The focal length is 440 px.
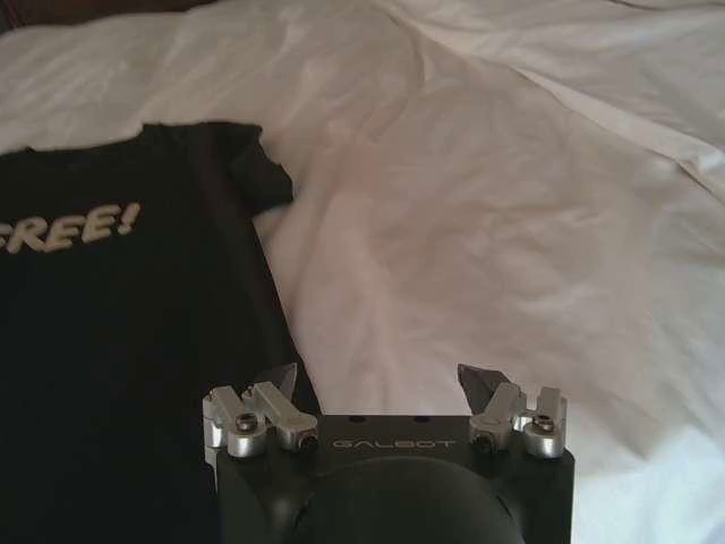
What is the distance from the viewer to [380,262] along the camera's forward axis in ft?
1.287

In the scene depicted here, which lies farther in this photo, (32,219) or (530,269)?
(32,219)

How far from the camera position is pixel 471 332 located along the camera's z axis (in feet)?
1.100

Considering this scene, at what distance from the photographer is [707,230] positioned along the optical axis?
38.0cm

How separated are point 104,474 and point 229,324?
0.427 ft

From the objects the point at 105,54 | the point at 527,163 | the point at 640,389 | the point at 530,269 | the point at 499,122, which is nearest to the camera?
the point at 640,389

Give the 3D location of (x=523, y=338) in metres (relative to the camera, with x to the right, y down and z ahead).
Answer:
(0.125, 0.047, 0.330)

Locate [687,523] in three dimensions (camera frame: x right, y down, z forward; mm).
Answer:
(196, 147, 261)

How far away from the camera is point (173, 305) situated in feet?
1.220

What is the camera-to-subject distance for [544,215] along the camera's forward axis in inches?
16.60

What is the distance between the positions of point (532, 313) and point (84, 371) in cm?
34.3

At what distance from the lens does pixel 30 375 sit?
331 mm

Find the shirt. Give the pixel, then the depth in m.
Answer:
[125, 330], 0.354 m

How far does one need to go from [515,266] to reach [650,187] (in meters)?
0.172

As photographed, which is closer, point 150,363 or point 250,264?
point 150,363

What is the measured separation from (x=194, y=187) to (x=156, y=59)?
0.627 m

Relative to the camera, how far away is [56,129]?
2.221 feet

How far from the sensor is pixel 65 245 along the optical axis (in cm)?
44.7
